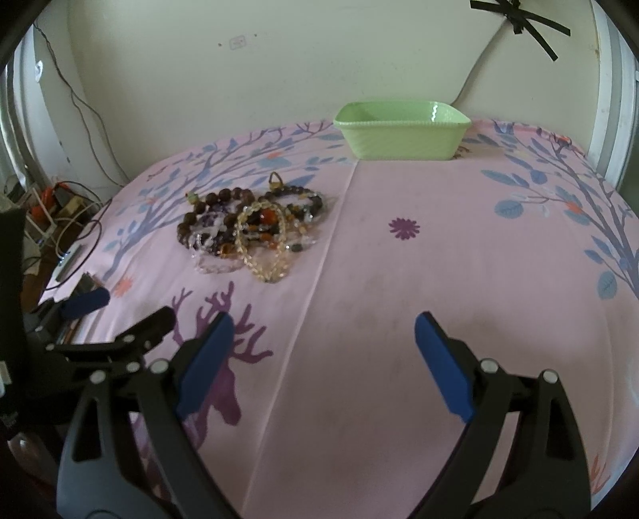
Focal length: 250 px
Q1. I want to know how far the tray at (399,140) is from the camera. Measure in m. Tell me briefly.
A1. Approximately 0.255 meters.

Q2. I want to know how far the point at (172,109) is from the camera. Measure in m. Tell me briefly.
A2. Approximately 0.425 meters.

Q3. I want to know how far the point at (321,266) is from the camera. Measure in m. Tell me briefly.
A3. Approximately 0.182 meters.

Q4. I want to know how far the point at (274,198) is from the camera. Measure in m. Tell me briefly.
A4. Approximately 0.260 meters.

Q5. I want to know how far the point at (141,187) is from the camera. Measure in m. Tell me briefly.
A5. Approximately 0.441 meters.

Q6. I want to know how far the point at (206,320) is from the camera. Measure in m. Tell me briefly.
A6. Approximately 0.165 meters.

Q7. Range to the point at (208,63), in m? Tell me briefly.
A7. Depth: 0.344 meters.

